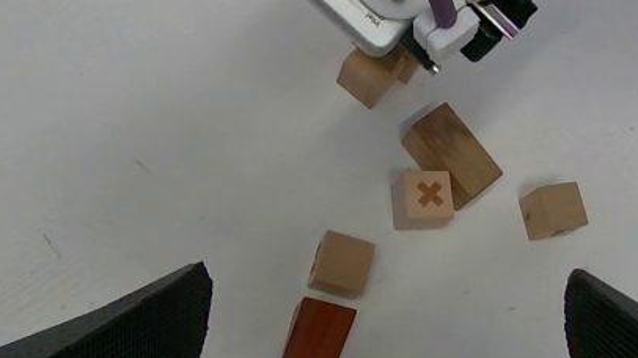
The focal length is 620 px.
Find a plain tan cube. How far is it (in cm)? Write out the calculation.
Location: (341, 263)
Edge pixels: (334, 293), (350, 236)
Apparent span = √((350 - 334)² + (293 - 236)²) = 59 px
Physical span ≈ 3.4 cm
Depth = focal length · physical span / apparent span = 620 · 3.4 / 59 = 35.7 cm
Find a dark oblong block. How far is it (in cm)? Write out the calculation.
Location: (453, 153)
Edge pixels: (420, 118), (481, 192)
Apparent span = √((481 - 420)² + (192 - 118)²) = 96 px
Physical span ≈ 6.0 cm
Depth = focal length · physical span / apparent span = 620 · 6.0 / 96 = 38.8 cm
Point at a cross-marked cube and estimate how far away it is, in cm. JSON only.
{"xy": [425, 197], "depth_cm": 37.0}
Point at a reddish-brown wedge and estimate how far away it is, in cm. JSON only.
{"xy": [318, 343], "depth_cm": 33.7}
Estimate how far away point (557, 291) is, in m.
0.410
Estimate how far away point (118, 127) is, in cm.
35.9
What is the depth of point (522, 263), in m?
0.409
